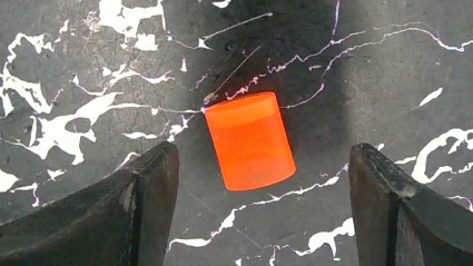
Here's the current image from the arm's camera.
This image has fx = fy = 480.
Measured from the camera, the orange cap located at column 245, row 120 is 17 centimeters away.
